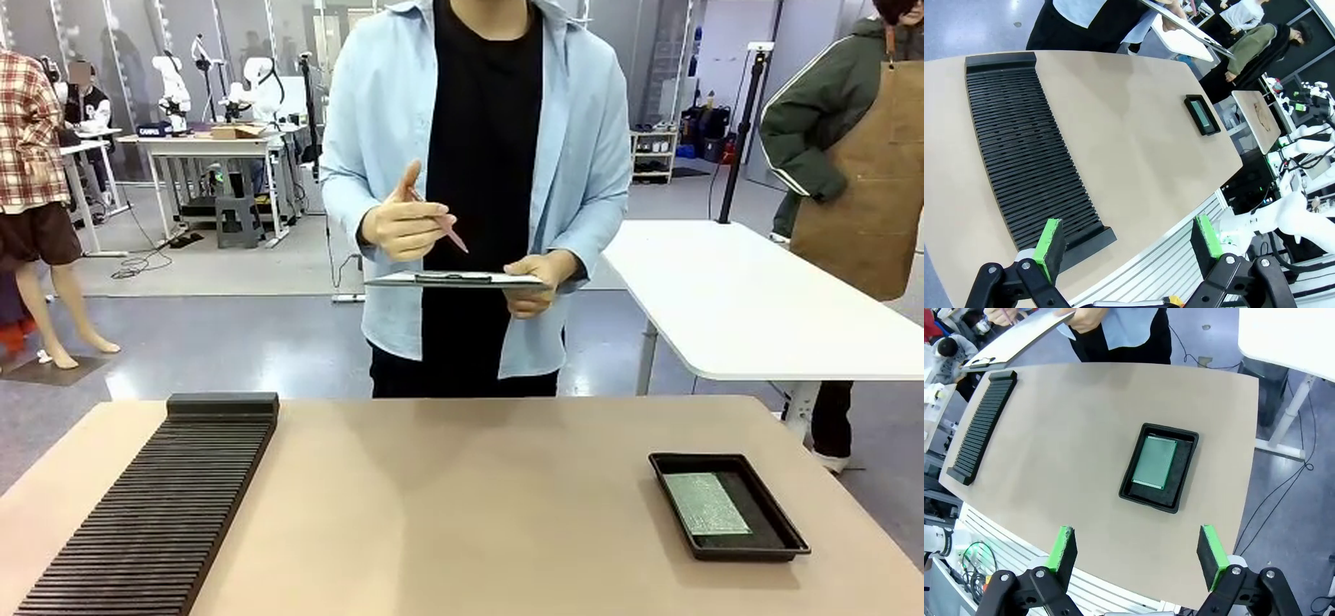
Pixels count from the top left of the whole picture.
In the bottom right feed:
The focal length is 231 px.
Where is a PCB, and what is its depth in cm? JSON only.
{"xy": [1154, 462], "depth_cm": 53.1}
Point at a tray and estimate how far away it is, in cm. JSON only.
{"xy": [1181, 481], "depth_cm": 48.9}
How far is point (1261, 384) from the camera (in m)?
1.092
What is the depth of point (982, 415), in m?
0.796
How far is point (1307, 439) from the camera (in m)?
1.241
